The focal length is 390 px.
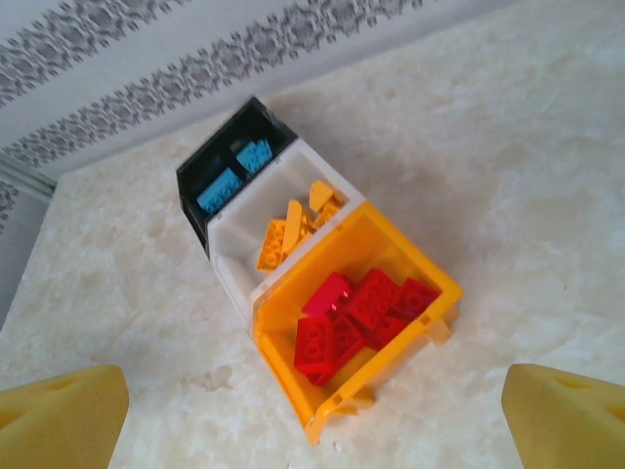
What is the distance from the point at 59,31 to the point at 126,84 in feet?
0.35

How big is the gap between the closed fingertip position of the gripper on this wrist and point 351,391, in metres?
0.21

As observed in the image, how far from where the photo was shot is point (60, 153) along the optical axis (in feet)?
2.55

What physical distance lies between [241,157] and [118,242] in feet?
0.91

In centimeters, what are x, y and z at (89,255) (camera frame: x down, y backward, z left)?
(2.9, -65.6, 38.4)

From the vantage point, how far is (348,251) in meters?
0.36

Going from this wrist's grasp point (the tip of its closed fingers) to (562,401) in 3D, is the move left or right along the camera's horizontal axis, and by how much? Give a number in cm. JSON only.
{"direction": "right", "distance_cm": 4.7}

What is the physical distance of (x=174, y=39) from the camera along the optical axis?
0.54 metres

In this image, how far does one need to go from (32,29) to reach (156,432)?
0.57m

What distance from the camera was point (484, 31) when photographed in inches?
18.37

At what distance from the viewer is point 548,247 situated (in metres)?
0.34

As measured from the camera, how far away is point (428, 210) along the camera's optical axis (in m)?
0.40

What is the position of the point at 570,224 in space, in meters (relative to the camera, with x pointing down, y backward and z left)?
(-0.013, -0.335, -0.227)

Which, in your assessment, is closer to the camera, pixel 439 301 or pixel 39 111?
pixel 439 301

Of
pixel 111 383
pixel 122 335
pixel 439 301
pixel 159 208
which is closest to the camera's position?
pixel 111 383

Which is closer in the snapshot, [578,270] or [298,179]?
[578,270]

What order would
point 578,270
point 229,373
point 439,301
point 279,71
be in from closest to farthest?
point 439,301 < point 578,270 < point 229,373 < point 279,71

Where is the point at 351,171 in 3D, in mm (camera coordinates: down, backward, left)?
(-82, -472, -47)

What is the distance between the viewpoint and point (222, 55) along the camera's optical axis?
560 millimetres

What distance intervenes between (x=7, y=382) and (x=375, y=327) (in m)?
0.63

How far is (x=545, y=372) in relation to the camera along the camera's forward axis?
83 millimetres

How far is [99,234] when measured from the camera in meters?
0.67

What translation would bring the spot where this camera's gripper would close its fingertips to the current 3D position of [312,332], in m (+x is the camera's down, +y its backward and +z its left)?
(0.052, -0.266, 0.000)

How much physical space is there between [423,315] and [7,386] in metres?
0.68

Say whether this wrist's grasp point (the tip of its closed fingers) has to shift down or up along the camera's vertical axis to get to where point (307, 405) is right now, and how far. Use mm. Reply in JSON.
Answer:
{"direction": "down", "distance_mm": 108}

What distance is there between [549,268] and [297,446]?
0.28 m

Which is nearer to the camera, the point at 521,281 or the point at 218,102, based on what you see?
the point at 521,281
